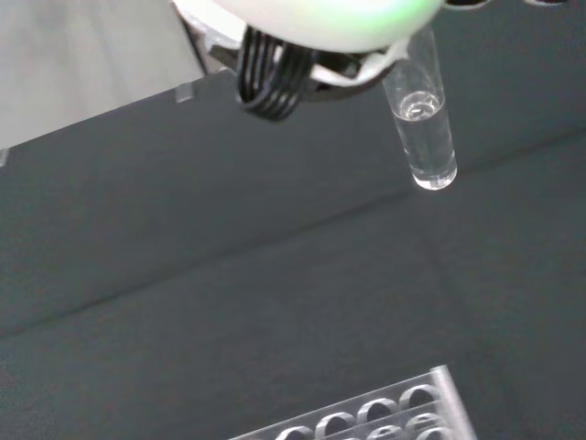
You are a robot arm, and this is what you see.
**Find the rack. Give the pixel, then the depth in centimeters.**
(x=367, y=418), 33.1 cm

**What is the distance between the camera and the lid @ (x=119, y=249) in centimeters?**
Not in view.

